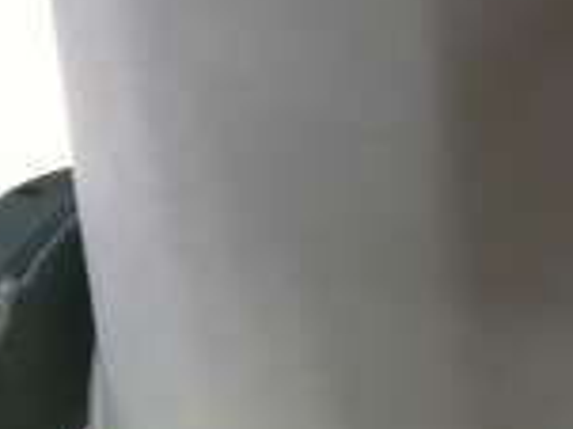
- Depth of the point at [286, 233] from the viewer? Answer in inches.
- approximately 2.0 in
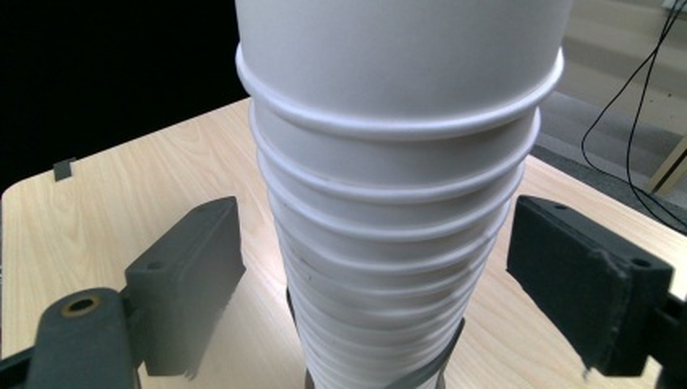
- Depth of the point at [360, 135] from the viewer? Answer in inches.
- approximately 2.9 in
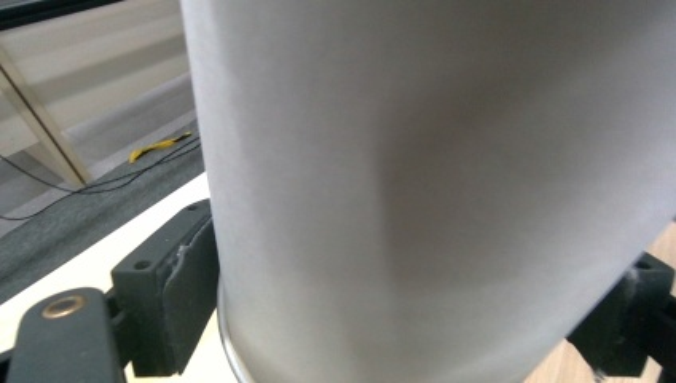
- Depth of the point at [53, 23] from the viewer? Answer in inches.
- approximately 42.6 in
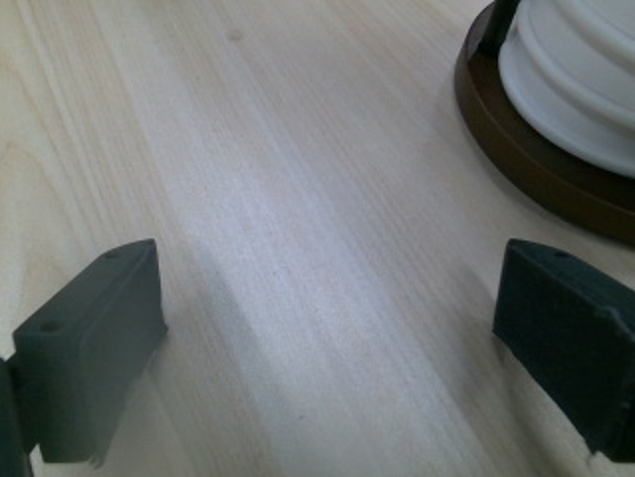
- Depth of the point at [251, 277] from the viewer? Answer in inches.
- approximately 4.2 in
